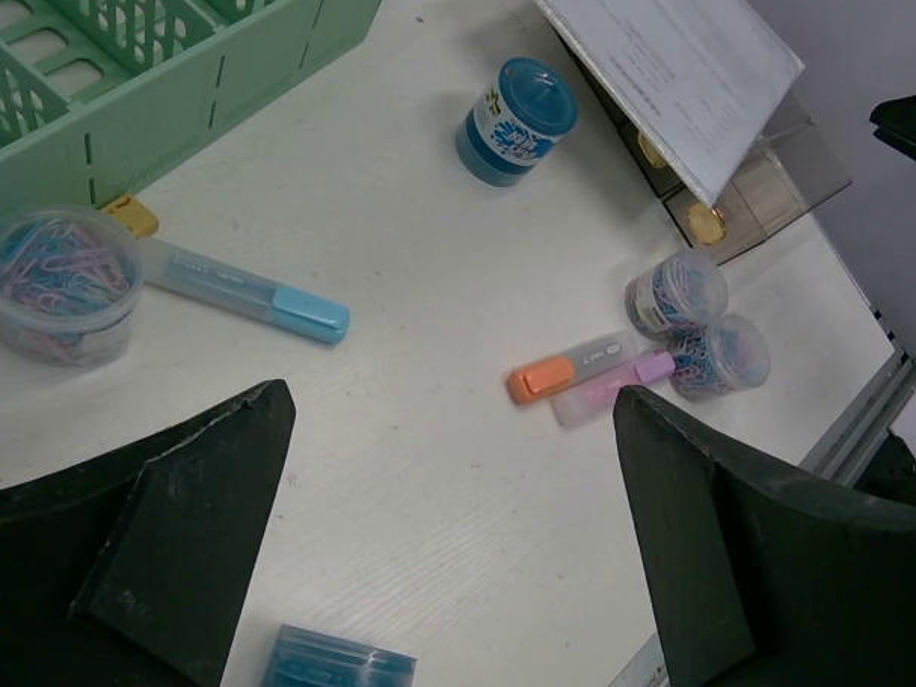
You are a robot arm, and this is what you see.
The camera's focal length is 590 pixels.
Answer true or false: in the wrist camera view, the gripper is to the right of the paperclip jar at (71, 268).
true

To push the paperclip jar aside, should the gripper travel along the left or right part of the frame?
left

